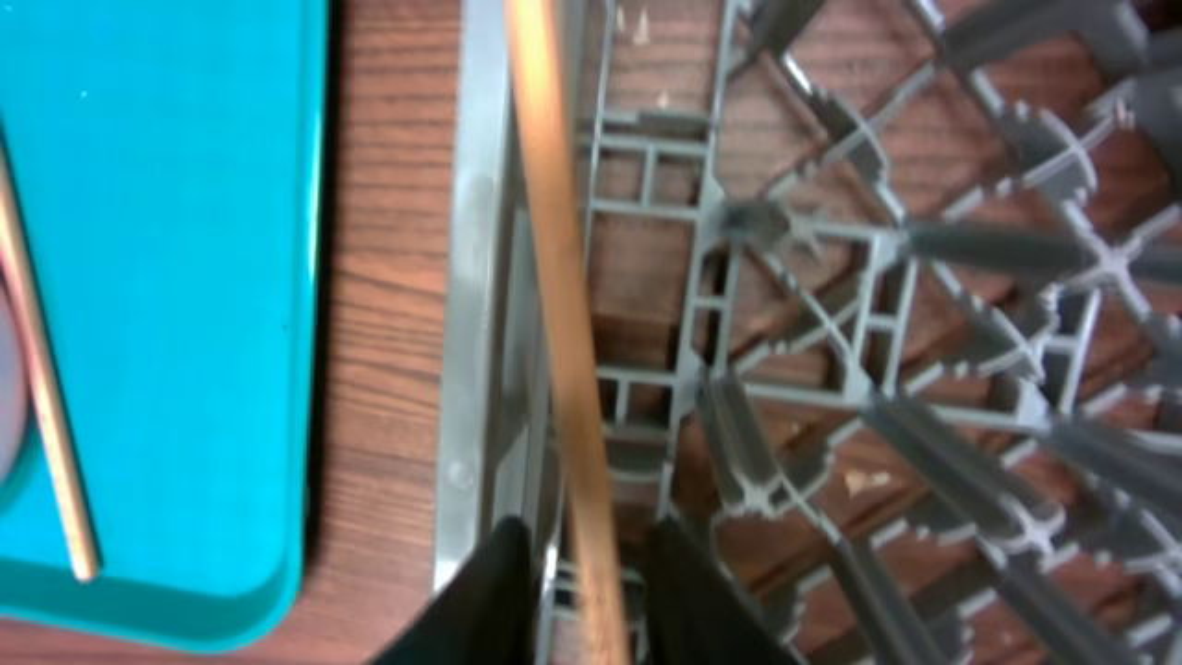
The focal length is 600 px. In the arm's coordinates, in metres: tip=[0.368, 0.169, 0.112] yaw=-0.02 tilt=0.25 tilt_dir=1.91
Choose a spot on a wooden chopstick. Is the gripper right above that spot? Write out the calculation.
Wooden chopstick: at (76, 519)
Going straight down, the gripper lands at: (615, 376)
Gap right in the picture ≈ -0.219 m
Gap up in the picture ≈ -0.070 m
Picture right, in the arm's axes = (cos(yaw), sin(yaw)) = (cos(-0.02), sin(-0.02)) = (1.000, -0.020)
Picture up, in the arm's axes = (-sin(yaw), cos(yaw)) = (0.020, 1.000)
Move = gap right × picture right + gap up × picture up = -0.219 × (1.000, -0.020) + (-0.070) × (0.020, 1.000) = (-0.220, -0.066) m
Target = tip + move = (0.368, 0.169) + (-0.220, -0.066) = (0.148, 0.103) m
Distance to move = √((-0.220)² + (-0.066)²) = 0.230 m
Lined up (within 0.02 m)? 0.230 ≥ 0.02, so no
